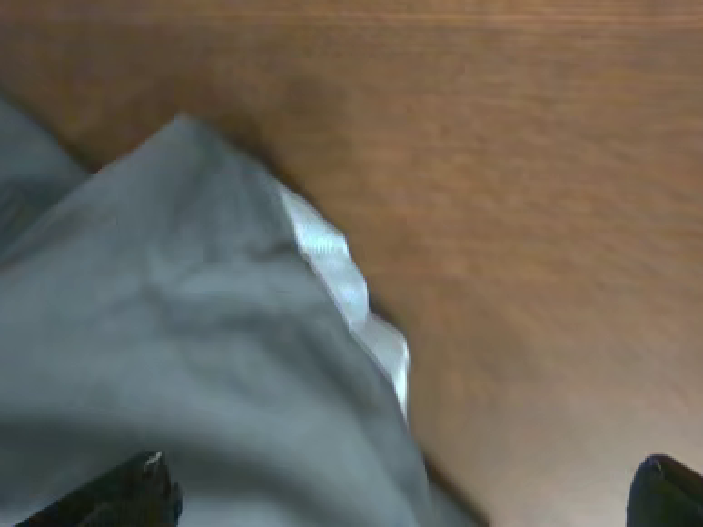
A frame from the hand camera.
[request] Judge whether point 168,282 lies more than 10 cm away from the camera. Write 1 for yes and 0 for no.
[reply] 1
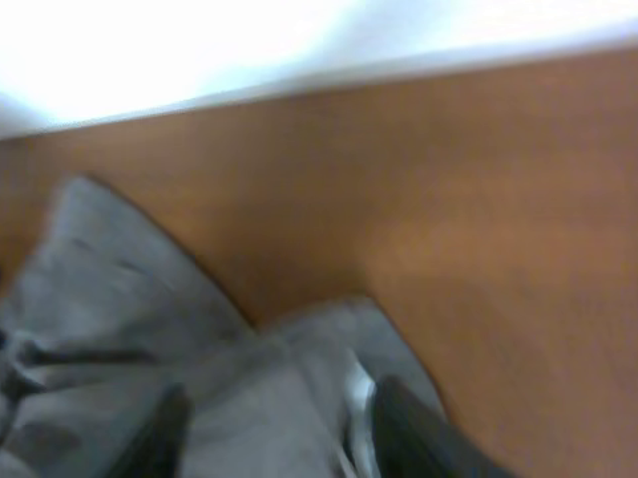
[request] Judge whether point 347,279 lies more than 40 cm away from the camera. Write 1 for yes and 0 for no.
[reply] 0
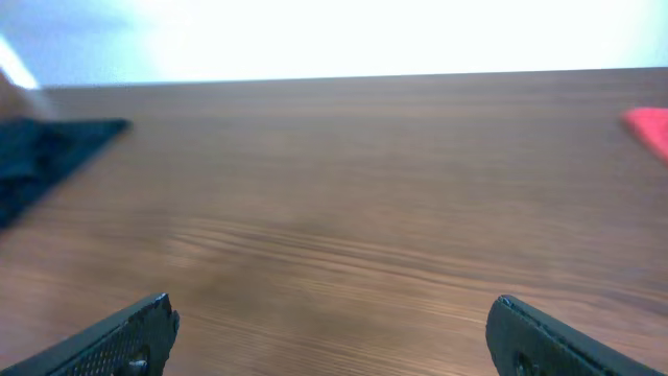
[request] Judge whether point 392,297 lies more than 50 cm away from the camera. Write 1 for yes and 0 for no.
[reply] 0
